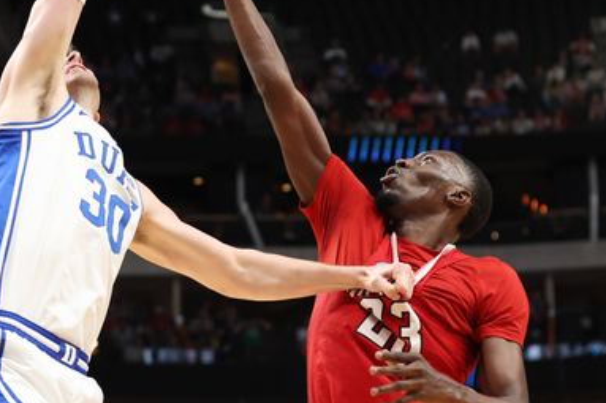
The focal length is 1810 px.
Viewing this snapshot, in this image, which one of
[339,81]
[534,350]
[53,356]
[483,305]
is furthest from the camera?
[339,81]

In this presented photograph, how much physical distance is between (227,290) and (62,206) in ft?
3.09

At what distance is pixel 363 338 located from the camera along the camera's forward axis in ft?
23.0

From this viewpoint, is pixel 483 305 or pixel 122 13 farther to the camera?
pixel 122 13

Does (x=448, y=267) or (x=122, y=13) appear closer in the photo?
(x=448, y=267)

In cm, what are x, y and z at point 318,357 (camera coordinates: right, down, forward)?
(6, 61, 712)

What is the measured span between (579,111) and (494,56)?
4908 millimetres

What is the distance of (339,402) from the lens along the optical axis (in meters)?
7.02

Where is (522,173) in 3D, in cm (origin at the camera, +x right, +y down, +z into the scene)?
(571, -75, 4745)

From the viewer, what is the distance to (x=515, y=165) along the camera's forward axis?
4687 centimetres

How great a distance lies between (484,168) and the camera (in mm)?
46990

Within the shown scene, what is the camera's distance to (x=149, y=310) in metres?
45.6

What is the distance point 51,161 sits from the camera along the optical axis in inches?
234

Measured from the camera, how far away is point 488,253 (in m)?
42.0

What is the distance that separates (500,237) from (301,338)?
650cm

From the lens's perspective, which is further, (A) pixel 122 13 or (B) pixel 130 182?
(A) pixel 122 13

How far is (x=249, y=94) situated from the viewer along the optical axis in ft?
158

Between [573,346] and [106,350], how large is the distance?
9851 mm

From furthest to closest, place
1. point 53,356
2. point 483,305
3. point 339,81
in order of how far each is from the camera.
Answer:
point 339,81
point 483,305
point 53,356

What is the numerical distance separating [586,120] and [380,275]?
1547 inches

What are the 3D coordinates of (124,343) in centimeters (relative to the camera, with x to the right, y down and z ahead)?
(-378, 301, 3832)

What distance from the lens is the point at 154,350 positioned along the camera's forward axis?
38416 mm

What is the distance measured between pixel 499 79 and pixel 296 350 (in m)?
12.2
